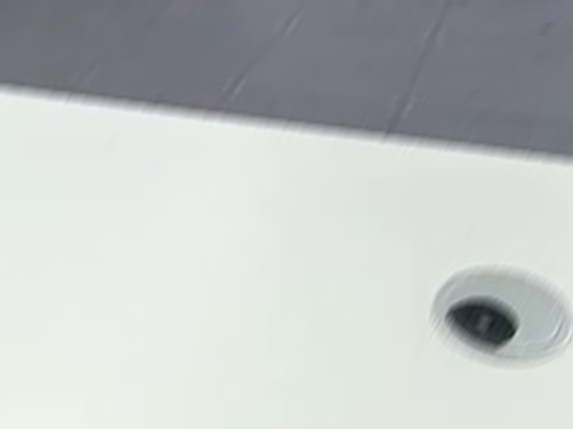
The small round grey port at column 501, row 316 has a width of 5.6 cm.
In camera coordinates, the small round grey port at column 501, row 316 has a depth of 33.9 cm.
